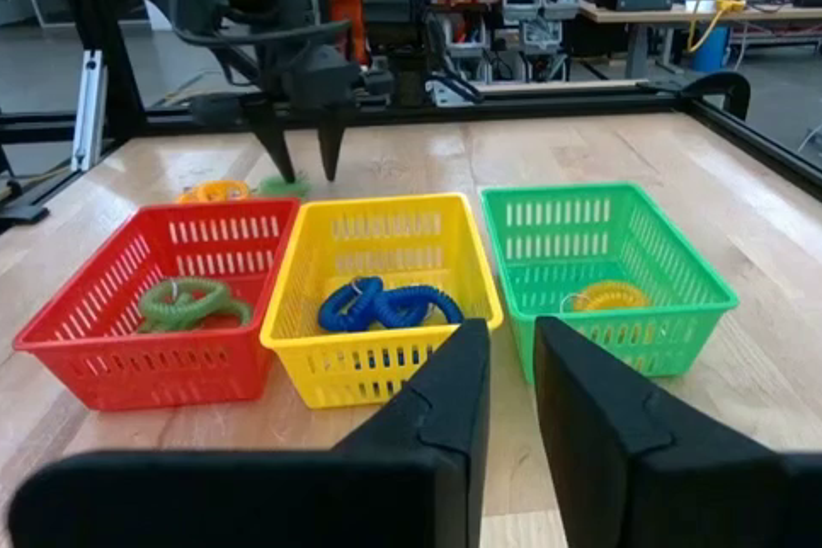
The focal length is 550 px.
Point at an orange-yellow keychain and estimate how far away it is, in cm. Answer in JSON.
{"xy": [605, 296], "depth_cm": 32.9}
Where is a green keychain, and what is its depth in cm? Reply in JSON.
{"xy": [189, 303], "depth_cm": 33.3}
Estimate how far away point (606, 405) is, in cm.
6.8
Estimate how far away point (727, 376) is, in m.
0.29
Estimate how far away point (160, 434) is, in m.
0.27
